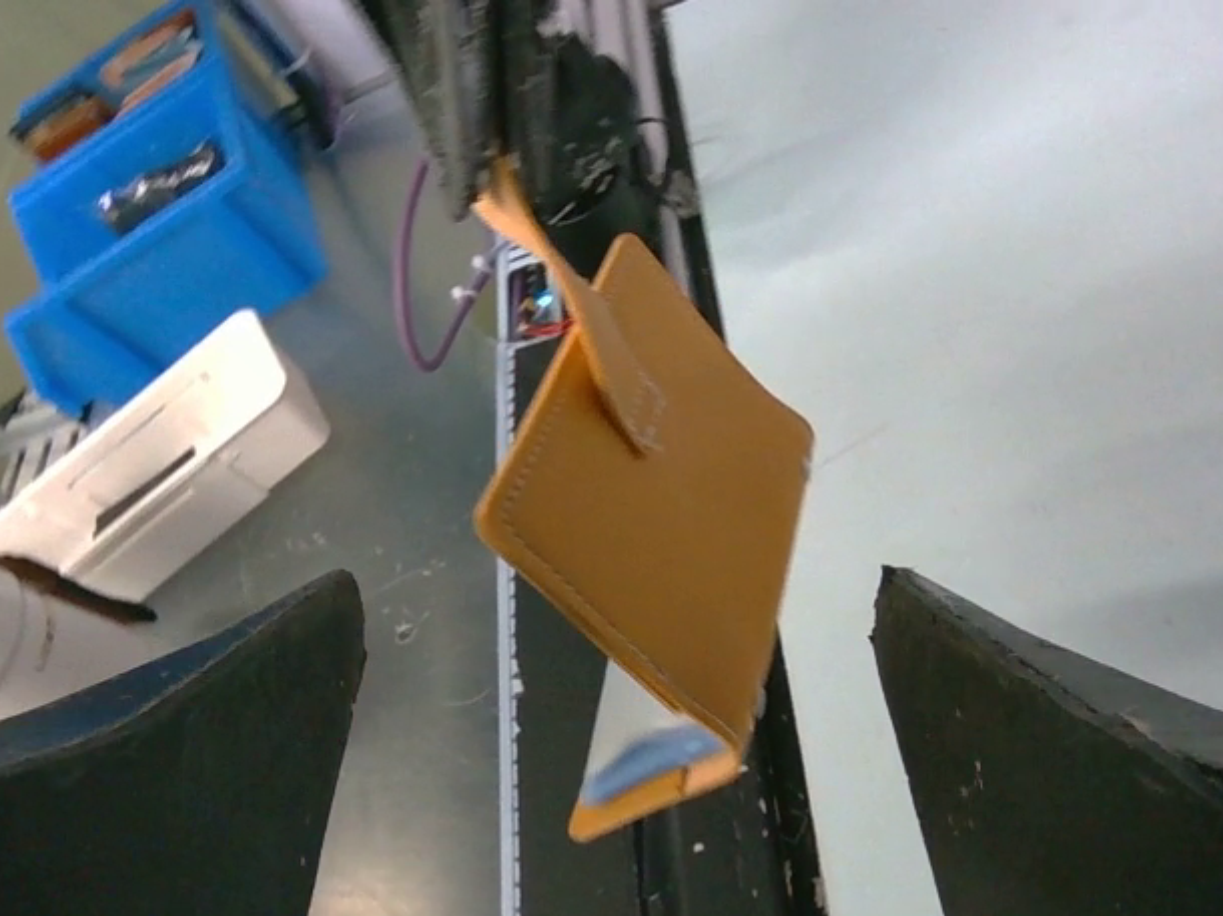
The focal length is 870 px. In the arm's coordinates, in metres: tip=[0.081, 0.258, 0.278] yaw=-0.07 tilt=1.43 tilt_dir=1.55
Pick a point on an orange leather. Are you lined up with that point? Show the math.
Orange leather: at (640, 510)
Spot straight below the gripper: (649, 619)
Gap right in the picture ≈ -0.002 m
Gap up in the picture ≈ 0.023 m
Picture right, in the arm's axes = (cos(yaw), sin(yaw)) = (cos(-0.07), sin(-0.07)) = (0.998, -0.070)
Picture up, in the arm's axes = (-sin(yaw), cos(yaw)) = (0.070, 0.998)
Move = gap right * picture right + gap up * picture up = -0.002 * (0.998, -0.070) + 0.023 * (0.070, 0.998) = (0.000, 0.023) m
New position = tip + move = (0.081, 0.258) + (0.000, 0.023) = (0.081, 0.281) m
Distance to move = sqrt(0.000^2 + 0.023^2) = 0.023 m
Lined up (within 0.02 m)? 0.023 >= 0.02, so no
